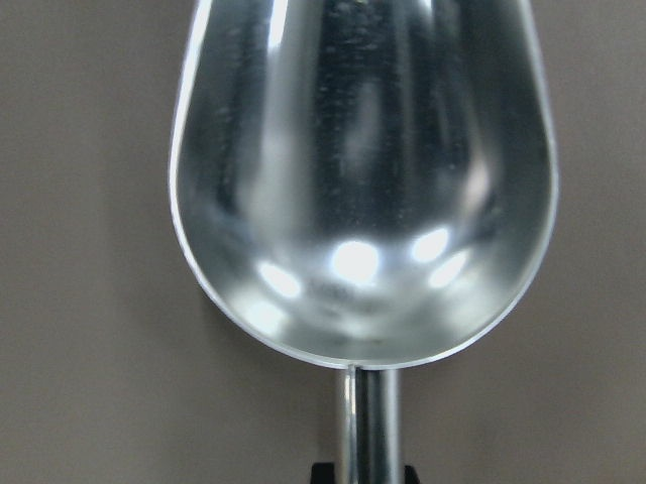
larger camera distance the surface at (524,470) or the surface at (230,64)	The surface at (524,470)
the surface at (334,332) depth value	13.8 cm
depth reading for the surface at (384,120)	14.5 cm
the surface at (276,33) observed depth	14.2 cm
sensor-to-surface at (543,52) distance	15.8 cm
